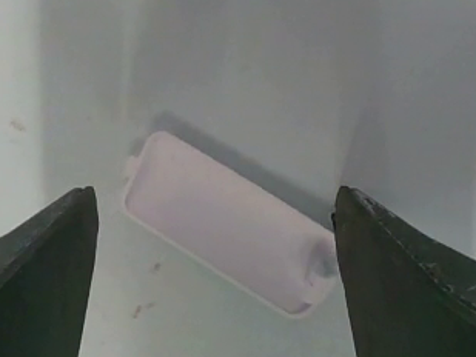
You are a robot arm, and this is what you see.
viewer distance to the small white cover: 6.7 inches
longest extent of the small white cover: 2.6 inches
